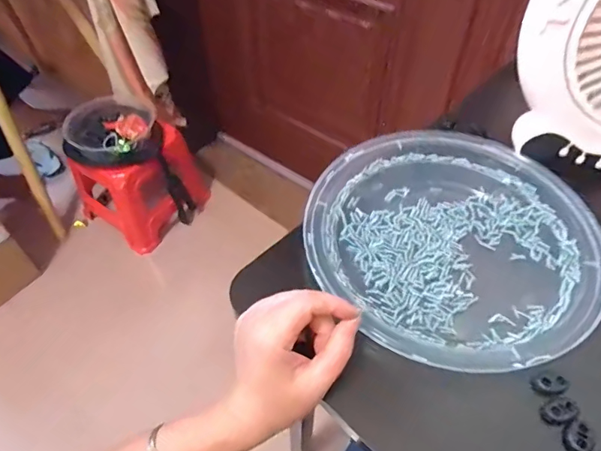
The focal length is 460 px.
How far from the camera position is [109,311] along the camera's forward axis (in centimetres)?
164.0

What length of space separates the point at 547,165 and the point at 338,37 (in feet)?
3.834

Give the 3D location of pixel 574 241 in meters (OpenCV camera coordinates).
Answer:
(0.228, 0.013, 0.407)

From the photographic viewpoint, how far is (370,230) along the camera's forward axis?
1.355 feet

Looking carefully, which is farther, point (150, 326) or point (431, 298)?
point (150, 326)

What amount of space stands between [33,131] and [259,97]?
1.024 metres

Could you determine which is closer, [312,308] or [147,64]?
[312,308]

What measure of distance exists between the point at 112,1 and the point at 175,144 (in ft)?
1.385

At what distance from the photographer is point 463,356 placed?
34.4cm

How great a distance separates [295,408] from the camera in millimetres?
312

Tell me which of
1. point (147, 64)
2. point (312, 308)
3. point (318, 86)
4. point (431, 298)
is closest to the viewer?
point (312, 308)

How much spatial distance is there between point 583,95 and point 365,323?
0.284 m

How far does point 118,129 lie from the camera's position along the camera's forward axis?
1265 mm

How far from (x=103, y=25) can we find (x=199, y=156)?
0.494m

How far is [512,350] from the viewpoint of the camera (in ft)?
1.118

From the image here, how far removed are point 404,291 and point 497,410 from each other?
16.2 centimetres

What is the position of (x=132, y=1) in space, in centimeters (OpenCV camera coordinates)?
(-47.4, -63.0, 124.9)

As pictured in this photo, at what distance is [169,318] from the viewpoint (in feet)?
5.697

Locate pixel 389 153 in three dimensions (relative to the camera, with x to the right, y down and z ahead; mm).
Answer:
(87, -72, 470)

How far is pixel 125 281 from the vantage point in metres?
1.619

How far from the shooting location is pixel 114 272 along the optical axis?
1576mm

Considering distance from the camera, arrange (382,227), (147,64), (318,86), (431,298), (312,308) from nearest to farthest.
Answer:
(312,308) → (431,298) → (382,227) → (147,64) → (318,86)

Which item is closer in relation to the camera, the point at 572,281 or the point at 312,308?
the point at 312,308
